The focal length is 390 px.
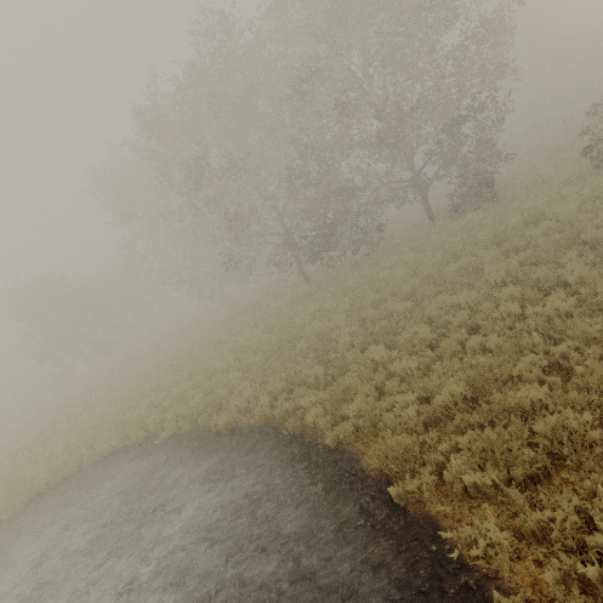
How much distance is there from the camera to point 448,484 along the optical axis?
5508 millimetres

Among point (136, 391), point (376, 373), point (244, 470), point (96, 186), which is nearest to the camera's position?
point (244, 470)

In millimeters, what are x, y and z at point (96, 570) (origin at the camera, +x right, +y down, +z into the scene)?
(-4340, 5679, 7882)

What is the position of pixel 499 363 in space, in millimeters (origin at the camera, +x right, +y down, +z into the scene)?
(3689, 1164, 7659)

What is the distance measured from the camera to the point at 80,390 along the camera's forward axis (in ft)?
112

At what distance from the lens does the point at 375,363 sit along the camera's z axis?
403 inches

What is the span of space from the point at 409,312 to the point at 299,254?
12.2 m

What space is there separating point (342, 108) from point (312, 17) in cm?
718

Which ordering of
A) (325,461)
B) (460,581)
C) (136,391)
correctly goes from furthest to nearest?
1. (136,391)
2. (325,461)
3. (460,581)

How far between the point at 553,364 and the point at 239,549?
6268 mm

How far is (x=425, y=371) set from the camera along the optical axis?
846 cm

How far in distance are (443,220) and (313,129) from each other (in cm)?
983

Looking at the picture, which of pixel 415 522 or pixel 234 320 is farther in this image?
pixel 234 320

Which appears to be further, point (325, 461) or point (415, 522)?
point (325, 461)

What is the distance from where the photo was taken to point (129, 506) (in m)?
9.83

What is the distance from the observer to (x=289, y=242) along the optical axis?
25386 millimetres

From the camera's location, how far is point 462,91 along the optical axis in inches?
899

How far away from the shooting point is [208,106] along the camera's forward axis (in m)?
23.3

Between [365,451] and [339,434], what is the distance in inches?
31.7

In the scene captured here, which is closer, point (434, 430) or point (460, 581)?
point (460, 581)

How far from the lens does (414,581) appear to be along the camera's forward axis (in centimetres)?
471
